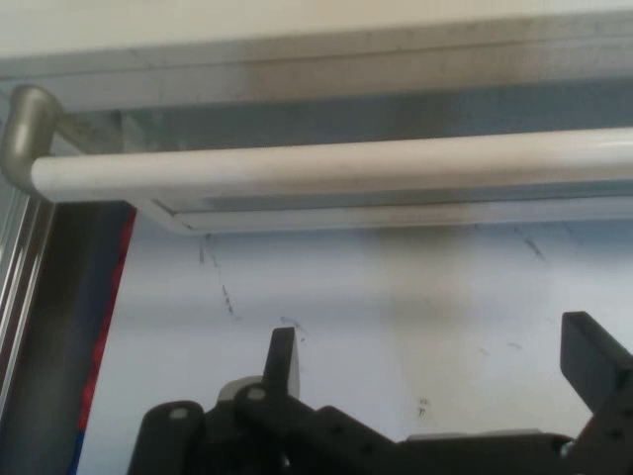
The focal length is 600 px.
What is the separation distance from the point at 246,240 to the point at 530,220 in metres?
0.248

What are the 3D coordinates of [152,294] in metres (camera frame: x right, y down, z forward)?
(-0.152, 0.053, 0.555)

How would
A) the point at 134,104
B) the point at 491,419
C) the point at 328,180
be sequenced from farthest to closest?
the point at 491,419 → the point at 134,104 → the point at 328,180

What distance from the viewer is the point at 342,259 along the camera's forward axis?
535 mm

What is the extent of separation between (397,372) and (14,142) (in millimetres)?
350

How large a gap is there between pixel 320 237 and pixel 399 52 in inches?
12.01

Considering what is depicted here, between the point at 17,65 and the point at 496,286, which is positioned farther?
the point at 496,286

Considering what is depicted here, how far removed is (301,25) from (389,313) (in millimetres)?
323

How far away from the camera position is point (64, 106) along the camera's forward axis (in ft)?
0.961

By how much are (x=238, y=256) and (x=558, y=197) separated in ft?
0.905

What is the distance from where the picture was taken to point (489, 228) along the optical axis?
0.524 metres

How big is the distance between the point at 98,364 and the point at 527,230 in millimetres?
406

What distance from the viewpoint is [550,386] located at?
48.7 centimetres

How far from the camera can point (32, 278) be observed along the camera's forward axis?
62.0cm

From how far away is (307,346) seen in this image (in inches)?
20.55

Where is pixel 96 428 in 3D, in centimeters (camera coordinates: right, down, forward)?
(-19.5, 17.0, 53.4)

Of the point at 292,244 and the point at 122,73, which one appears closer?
the point at 122,73

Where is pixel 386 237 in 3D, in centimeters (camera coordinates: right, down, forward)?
(6.2, 0.0, 53.4)

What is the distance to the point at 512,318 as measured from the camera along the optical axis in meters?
0.503

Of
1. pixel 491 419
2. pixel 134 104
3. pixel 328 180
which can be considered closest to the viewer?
pixel 328 180

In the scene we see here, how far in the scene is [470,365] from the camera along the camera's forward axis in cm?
50.0

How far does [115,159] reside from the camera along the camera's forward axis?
0.259m

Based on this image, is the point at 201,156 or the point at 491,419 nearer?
the point at 201,156
